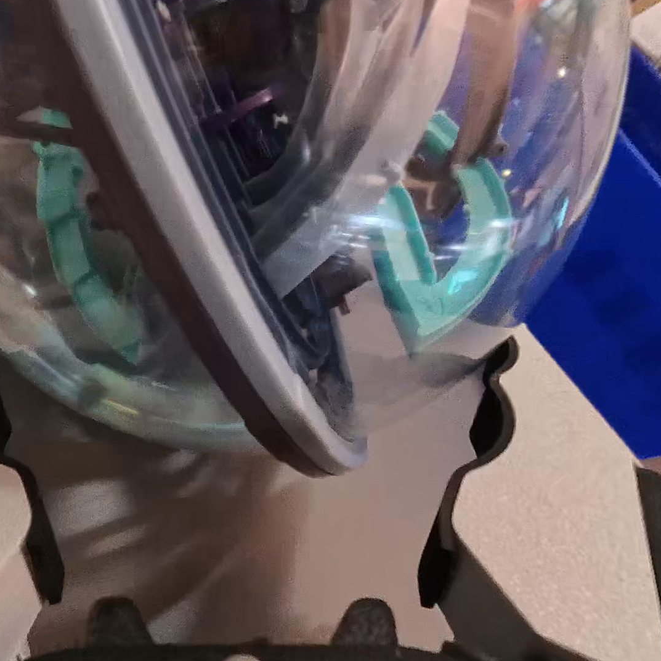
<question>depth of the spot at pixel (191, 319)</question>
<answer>About 2.3 in</answer>
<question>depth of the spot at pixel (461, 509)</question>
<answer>About 3.0 in</answer>
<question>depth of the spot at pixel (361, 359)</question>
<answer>About 3.1 in</answer>
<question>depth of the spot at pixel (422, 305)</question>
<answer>About 3.1 in</answer>
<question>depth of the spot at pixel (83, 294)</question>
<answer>About 2.6 in</answer>
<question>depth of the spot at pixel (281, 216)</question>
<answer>About 2.6 in</answer>
